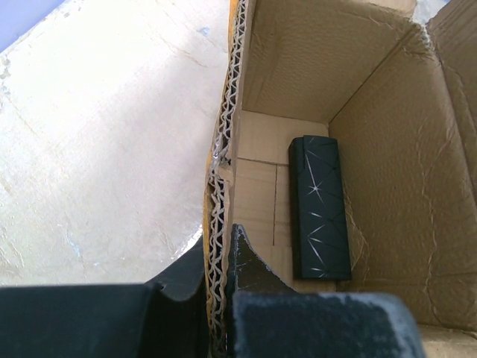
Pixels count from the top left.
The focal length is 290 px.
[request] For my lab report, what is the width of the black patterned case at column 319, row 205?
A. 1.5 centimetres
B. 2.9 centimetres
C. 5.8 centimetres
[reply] C. 5.8 centimetres
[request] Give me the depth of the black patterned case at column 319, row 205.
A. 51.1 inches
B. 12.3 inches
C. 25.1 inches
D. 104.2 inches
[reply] B. 12.3 inches
